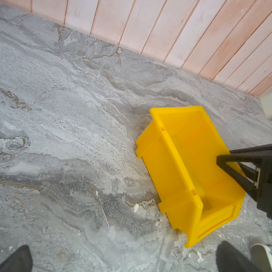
The gripper's remaining advance to be level with the bin at (160, 160) is 18.1 cm.
The sideways and vertical offset from the gripper's axis to the white-grey stapler-like bar at (267, 260) is 23.0 cm to the right and 19.8 cm down.
To line up with the bin at (160, 160), the gripper must shift right.
The axial distance from the jaws to the white-grey stapler-like bar at (267, 260) is 12.6 cm.
